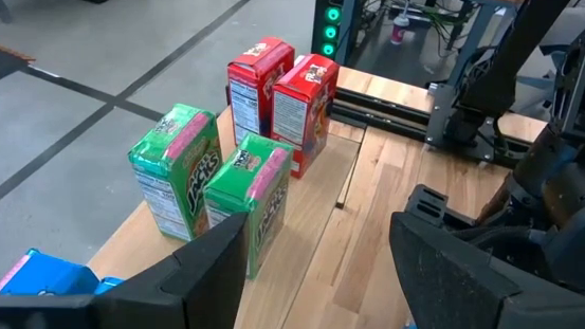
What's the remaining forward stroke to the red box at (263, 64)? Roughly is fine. 27 centimeters
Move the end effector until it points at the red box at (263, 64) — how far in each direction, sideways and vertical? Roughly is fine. left 4 centimeters, up 4 centimeters
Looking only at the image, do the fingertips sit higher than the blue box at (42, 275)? yes
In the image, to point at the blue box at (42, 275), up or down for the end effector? down
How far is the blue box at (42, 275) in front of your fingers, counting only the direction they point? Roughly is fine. 6 centimeters
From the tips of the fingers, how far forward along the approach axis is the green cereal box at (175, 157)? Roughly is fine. 16 centimeters
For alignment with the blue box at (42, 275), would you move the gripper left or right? left
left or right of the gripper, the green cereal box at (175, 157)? left
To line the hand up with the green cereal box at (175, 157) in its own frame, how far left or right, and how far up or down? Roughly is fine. left 10 centimeters, down 3 centimeters
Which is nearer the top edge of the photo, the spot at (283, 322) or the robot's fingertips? the robot's fingertips
